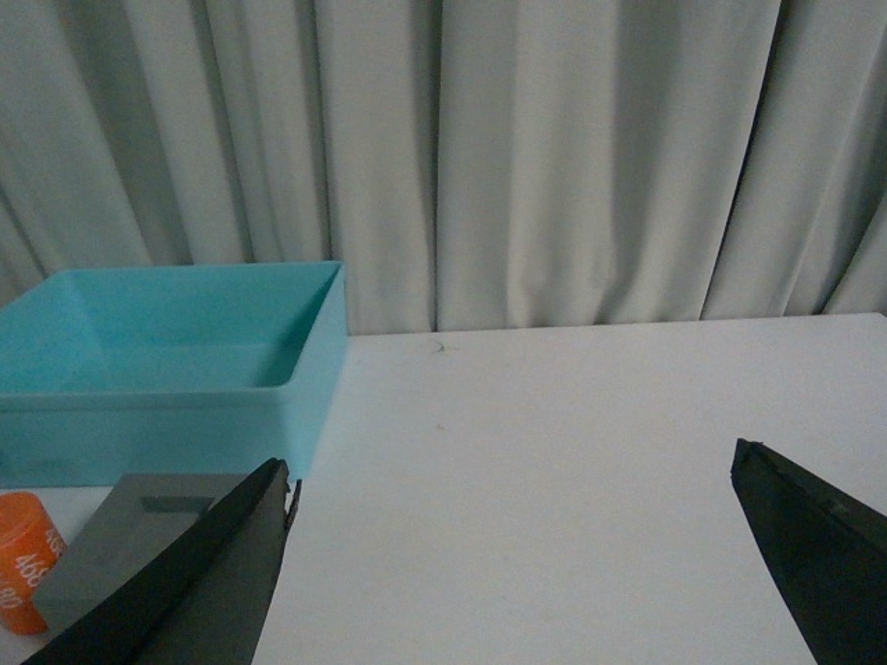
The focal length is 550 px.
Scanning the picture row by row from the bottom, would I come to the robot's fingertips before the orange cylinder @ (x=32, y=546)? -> No.
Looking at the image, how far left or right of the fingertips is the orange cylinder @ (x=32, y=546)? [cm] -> Looks like 26cm left.
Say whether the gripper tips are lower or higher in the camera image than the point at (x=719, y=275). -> In the camera image, the gripper tips appear lower than the point at (x=719, y=275).
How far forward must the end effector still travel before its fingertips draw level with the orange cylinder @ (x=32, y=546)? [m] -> It's 0.15m.
